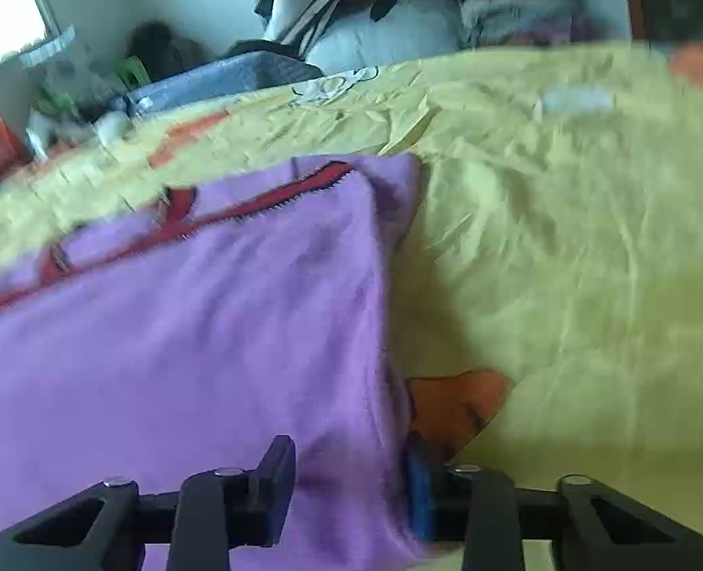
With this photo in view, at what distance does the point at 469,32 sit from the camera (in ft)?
5.348

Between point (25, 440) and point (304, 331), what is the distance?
162 mm

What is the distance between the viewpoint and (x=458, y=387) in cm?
16.6

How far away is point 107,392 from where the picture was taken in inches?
8.79

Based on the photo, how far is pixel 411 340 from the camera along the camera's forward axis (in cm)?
19.2

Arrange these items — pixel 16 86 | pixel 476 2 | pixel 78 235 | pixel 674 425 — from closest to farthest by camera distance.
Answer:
pixel 674 425
pixel 78 235
pixel 476 2
pixel 16 86

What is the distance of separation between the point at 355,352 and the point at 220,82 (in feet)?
2.809

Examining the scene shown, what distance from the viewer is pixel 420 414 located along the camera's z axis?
0.162m

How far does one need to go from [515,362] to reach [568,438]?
0.120 ft

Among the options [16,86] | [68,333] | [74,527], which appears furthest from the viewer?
[16,86]

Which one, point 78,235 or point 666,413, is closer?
point 666,413

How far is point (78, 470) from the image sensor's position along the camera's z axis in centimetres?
18.7

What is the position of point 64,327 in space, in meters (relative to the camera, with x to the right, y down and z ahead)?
(-0.188, 0.024, 0.292)

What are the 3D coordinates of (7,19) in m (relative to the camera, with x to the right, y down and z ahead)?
(-1.776, -1.447, 1.920)

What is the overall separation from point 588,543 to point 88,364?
25.8 centimetres

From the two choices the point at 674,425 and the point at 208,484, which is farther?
the point at 674,425

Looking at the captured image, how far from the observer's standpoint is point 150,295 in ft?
0.918

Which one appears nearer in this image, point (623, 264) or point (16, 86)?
point (623, 264)

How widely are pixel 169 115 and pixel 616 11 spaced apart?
1.876m

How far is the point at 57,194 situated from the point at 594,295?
65.8 cm

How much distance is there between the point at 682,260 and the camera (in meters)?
0.177

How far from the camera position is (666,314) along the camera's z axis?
15.9cm

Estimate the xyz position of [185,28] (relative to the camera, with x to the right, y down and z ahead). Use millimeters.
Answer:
(-962, -1530, 2585)
